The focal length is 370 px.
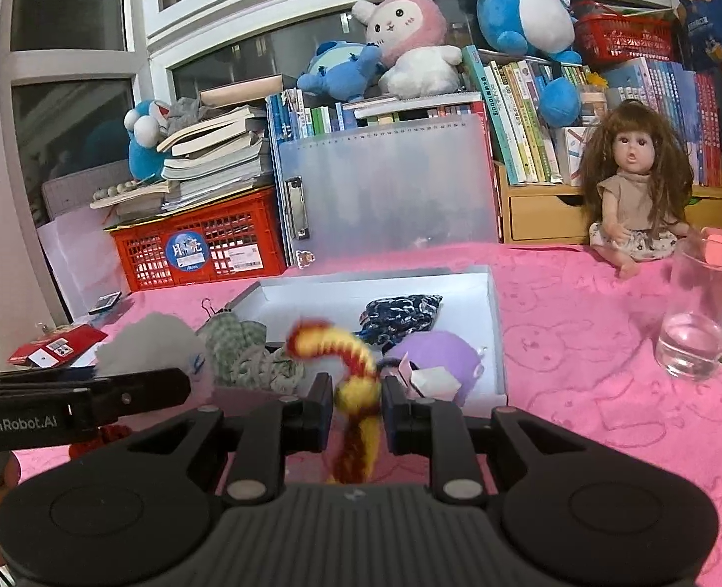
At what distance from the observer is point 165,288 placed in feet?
2.193

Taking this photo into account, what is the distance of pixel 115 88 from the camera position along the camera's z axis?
2.143 ft

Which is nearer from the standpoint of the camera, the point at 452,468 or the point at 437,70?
the point at 452,468

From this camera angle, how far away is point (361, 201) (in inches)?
22.17

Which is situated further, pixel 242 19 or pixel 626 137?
pixel 242 19

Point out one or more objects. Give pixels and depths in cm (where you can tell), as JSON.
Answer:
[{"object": "white box", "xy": [494, 325]}, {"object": "tabletop", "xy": [608, 375], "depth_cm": 24.5}, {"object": "red-yellow crochet cord", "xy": [359, 393]}]

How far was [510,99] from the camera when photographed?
52.6 centimetres

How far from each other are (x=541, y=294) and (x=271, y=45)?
0.798 meters

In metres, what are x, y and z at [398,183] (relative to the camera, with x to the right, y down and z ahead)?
(0.057, -0.169, 0.548)

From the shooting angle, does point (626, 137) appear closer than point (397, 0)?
Yes

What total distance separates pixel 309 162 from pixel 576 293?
1.397 ft

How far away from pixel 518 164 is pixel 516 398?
0.456 m

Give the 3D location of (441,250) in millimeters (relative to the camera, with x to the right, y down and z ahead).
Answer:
(122, -65, 552)

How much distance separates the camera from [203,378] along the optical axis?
17.8cm

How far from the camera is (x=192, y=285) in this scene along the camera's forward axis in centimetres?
65.1

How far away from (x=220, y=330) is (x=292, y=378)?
70mm

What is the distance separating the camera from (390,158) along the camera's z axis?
1.763 ft

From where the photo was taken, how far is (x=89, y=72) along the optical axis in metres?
0.543
